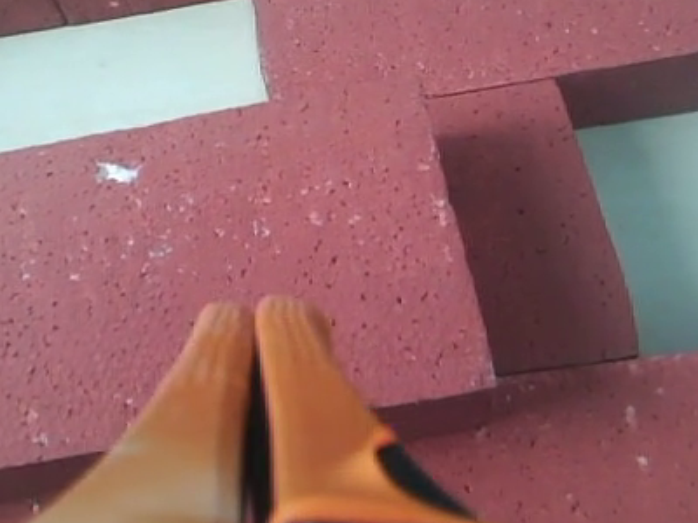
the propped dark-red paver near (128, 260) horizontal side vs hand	left
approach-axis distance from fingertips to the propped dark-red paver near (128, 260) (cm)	16.3
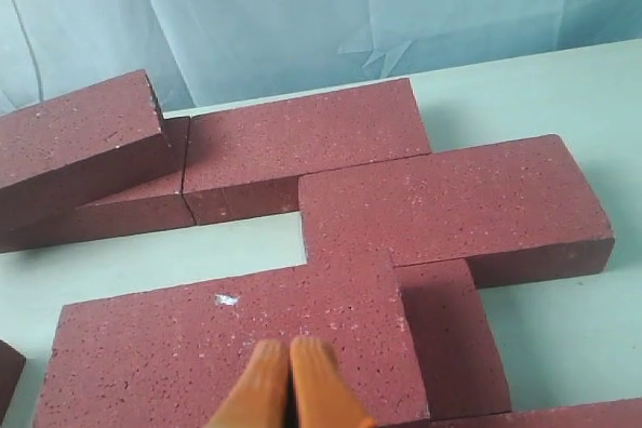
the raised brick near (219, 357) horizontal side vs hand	left
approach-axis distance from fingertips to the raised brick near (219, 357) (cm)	18.7
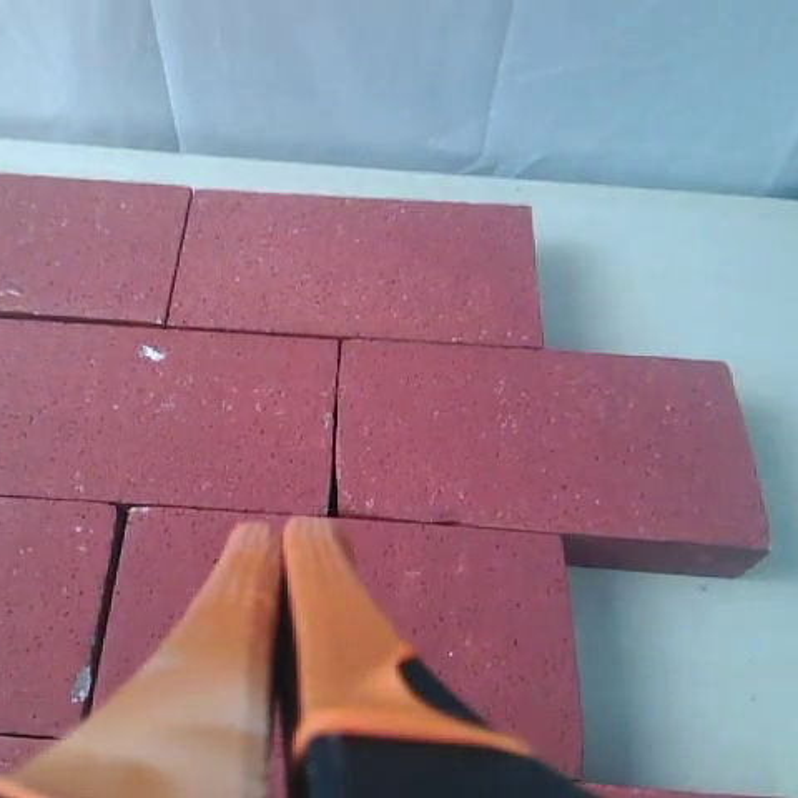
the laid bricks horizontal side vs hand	left
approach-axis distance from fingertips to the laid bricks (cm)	34.8
